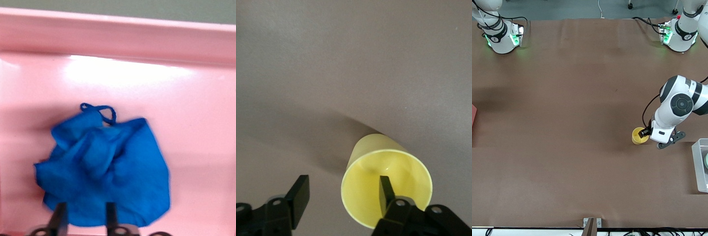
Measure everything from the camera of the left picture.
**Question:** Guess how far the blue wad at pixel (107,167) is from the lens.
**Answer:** Approx. 0.238 m.

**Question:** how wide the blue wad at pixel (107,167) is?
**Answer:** Approx. 0.147 m.

